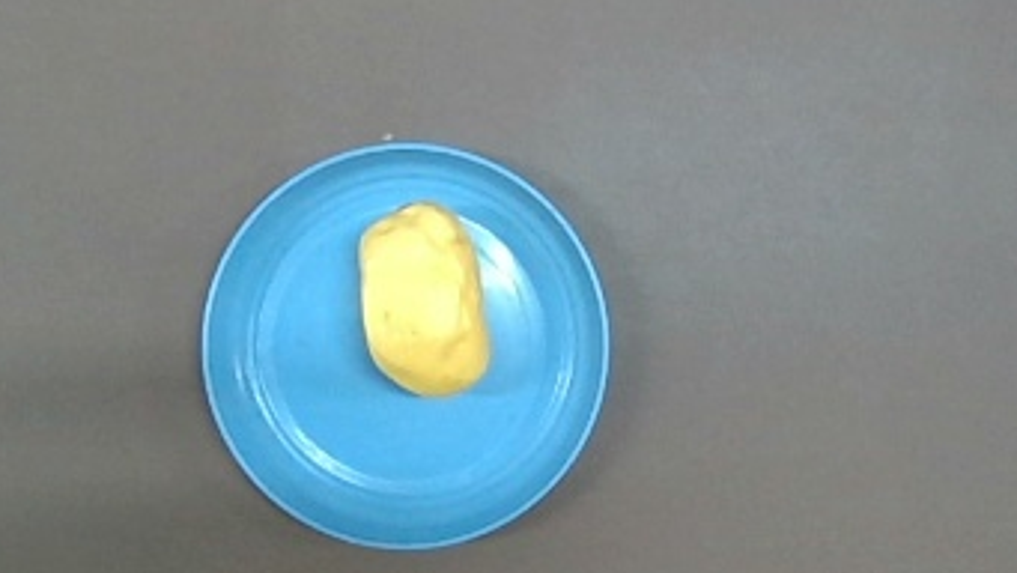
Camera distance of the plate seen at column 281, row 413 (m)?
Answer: 0.57 metres.
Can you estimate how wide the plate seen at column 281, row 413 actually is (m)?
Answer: 0.20 metres.
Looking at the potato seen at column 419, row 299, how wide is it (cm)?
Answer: 6 centimetres.
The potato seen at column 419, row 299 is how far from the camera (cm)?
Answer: 54 centimetres.
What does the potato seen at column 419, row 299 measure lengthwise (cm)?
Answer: 9 centimetres.
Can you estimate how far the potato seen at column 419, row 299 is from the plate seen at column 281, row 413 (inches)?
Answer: 4 inches.
